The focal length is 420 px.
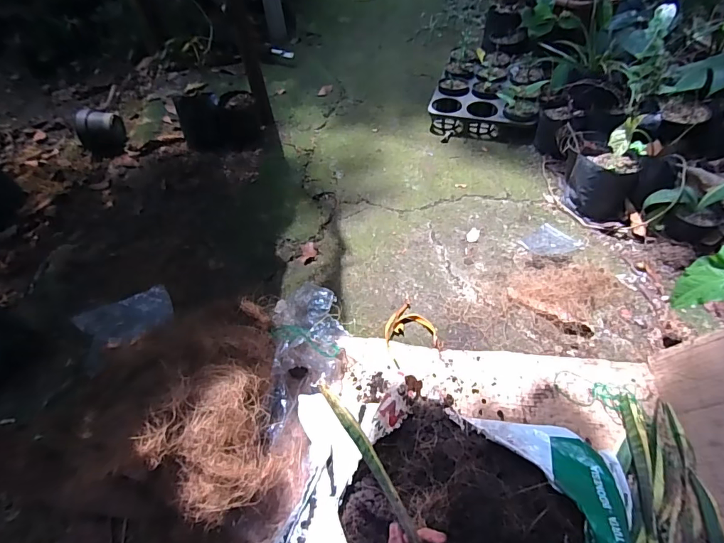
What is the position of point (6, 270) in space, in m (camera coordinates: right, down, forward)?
(-0.853, -0.003, 1.019)

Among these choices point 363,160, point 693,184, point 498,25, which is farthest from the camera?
point 498,25

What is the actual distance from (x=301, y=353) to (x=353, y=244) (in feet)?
1.072

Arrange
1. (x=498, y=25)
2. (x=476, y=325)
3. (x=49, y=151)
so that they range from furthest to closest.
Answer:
1. (x=498, y=25)
2. (x=49, y=151)
3. (x=476, y=325)

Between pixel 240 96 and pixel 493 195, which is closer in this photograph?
pixel 493 195

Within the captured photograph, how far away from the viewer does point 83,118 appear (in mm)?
1227

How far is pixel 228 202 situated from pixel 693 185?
3.602 feet

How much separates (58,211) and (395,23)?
1554 mm

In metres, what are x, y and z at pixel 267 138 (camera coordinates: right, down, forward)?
(-0.294, -0.413, 1.314)

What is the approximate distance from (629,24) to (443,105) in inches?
25.63

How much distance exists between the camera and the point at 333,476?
1.986ft

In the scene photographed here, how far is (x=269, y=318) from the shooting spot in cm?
81.1

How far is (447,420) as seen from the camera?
2.209 ft

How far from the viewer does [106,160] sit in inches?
49.32

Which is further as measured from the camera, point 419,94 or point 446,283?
point 419,94

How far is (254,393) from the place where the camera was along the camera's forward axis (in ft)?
1.872

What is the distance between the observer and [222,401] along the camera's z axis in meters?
0.532

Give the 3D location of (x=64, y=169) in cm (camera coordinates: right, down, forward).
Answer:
(-86.2, -29.6, 123.0)

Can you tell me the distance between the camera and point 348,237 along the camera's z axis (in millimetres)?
1020

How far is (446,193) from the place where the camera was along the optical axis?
3.622ft

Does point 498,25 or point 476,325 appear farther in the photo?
point 498,25

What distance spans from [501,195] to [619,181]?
0.847 feet

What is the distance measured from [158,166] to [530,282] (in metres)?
1.050
